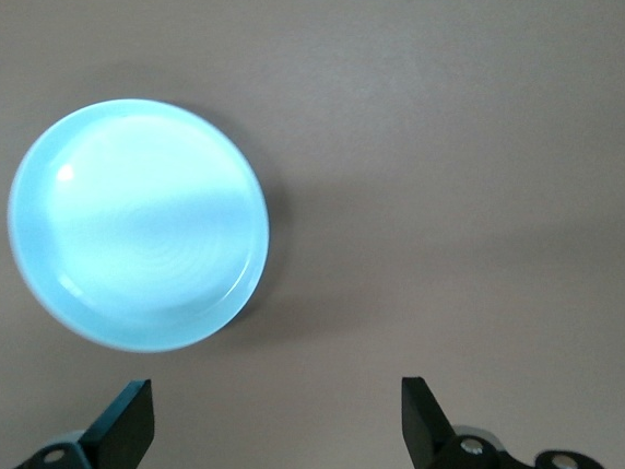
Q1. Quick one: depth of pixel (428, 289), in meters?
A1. The camera is 0.338 m from pixel (428, 289).

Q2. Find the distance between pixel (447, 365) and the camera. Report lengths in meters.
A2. The depth is 0.354 m.

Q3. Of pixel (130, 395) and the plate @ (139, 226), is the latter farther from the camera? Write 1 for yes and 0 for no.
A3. 1

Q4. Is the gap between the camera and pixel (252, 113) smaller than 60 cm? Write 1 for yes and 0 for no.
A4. 1

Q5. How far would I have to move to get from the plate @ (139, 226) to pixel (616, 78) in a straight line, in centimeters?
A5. That's roughly 36.8 cm.

